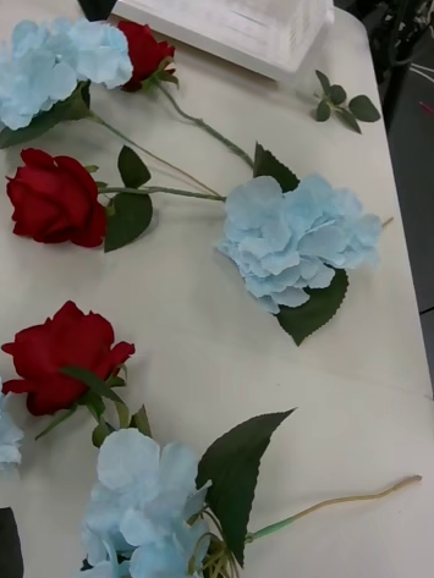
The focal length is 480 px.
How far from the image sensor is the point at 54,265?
1.424ft

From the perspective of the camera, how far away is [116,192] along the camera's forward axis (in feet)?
1.53

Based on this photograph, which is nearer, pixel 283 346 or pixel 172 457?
pixel 172 457

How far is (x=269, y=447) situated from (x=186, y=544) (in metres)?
0.15

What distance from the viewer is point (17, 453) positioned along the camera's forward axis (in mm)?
300

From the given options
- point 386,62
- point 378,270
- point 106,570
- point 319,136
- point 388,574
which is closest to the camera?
point 106,570

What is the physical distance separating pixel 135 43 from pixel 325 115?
0.32m

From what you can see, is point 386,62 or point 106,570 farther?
point 386,62

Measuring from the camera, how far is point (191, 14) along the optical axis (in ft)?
2.51

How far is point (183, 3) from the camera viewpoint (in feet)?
2.55

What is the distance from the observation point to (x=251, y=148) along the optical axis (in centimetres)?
62.7

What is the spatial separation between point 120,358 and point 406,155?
2.29m

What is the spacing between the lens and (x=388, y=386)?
0.49 metres

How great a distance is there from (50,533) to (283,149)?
52.3cm

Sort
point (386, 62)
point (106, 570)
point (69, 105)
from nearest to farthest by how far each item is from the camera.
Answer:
point (106, 570) < point (69, 105) < point (386, 62)

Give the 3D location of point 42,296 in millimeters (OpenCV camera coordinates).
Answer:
(-149, 6, 413)

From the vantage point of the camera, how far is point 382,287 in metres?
0.57

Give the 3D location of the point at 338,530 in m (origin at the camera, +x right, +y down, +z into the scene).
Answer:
(0.099, 0.198, 0.387)

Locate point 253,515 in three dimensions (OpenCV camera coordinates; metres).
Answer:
(0.029, 0.176, 0.372)

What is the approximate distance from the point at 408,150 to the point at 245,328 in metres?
2.21

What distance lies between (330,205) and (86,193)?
222 millimetres

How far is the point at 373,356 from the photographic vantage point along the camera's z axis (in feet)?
1.65

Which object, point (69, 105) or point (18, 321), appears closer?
point (18, 321)
